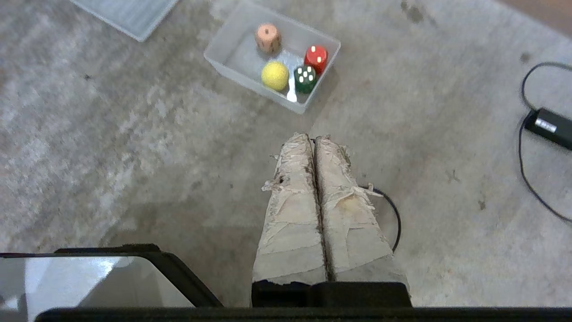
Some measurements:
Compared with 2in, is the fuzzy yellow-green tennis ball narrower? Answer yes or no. No
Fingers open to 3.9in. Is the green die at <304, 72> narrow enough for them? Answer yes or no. Yes
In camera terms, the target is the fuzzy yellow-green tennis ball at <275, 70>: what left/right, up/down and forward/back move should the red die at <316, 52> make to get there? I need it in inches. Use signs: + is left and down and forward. +3.7, +1.8, -0.6
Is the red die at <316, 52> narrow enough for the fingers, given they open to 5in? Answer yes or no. Yes
